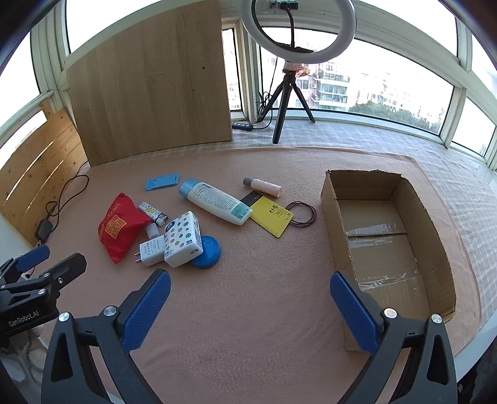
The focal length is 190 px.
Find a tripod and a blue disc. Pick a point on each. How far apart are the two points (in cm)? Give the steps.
Tripod: at (292, 77), depth ≈ 38.7 cm
Blue disc: at (208, 251), depth ≈ 26.3 cm
Gap across the image ≈ 43.4 cm
Depth gap = 38.7 − 26.3 = 12.4 cm
Straight-line distance = √(gap across the image² + depth gap²) = √(43.4² + 12.4²) = 45.1 cm
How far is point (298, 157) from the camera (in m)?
0.407
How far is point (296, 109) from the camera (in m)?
0.550
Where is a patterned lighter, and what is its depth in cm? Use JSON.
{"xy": [152, 213], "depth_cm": 32.3}
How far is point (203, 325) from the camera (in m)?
0.211
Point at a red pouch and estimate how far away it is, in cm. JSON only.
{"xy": [119, 227], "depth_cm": 26.5}
